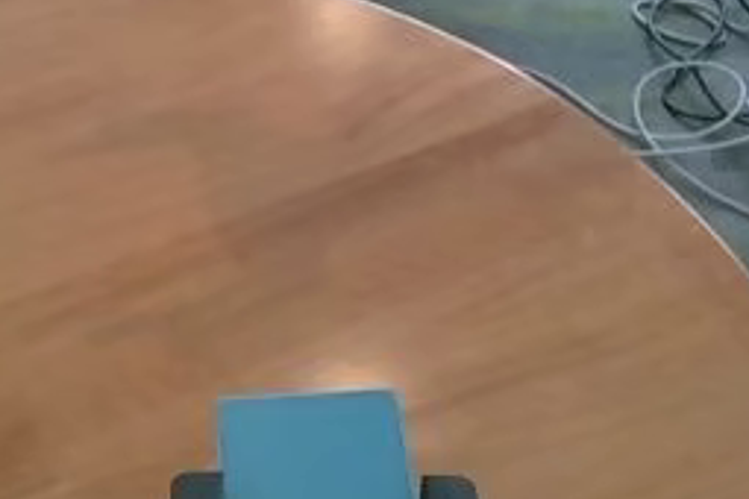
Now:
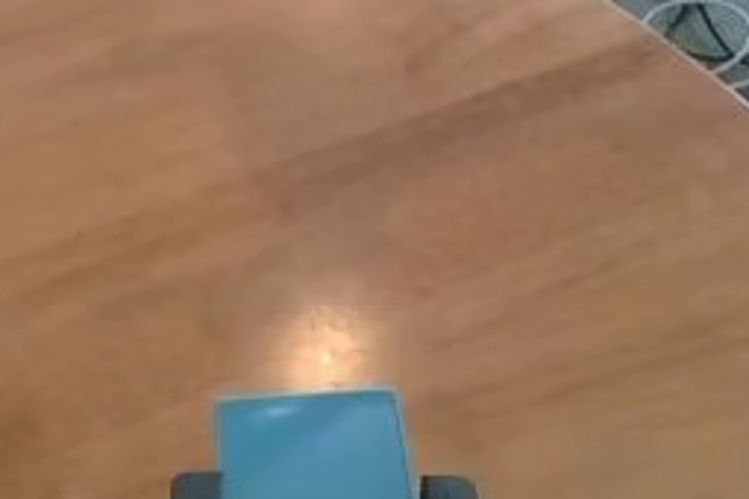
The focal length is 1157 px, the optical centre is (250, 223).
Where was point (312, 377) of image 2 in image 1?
[260, 387]
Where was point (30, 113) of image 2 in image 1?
[34, 181]
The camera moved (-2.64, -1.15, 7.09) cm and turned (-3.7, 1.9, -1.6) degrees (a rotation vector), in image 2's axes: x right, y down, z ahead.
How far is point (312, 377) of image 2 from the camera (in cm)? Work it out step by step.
Match in image 1: (260, 387)
Lens distortion: small
With the camera's turn undone = (260, 387) rotated by (3.7, -1.9, 1.6) degrees = (218, 311)
Parallax in x = 218 − 312 = -94 px
Pixels from centre = 218 − 250 = -32 px
Depth = (focal length × move right − pixels from centre × move ahead) / parallax = (1157 × (-2.64) − (-32) × 7.09) / (-94) = (-3054.48 − (-226.88)) / (-94) = -2827.6 / (-94) = 30.1 cm
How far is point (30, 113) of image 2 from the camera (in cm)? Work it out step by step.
Match in image 1: (34, 181)
Lens distortion: small
With the camera's turn undone = (34, 181) rotated by (3.7, -1.9, 1.6) degrees = (-5, 99)
Parallax in x = -5 − 30 = -35 px
Pixels from centre = -5 − 250 = -255 px
Depth = (focal length × move right − pixels from centre × move ahead) / parallax = (1157 × (-2.64) − (-255) × 7.09) / (-35) = (-3054.48 − (-1807.95)) / (-35) = -1246.53 / (-35) = 35.6 cm
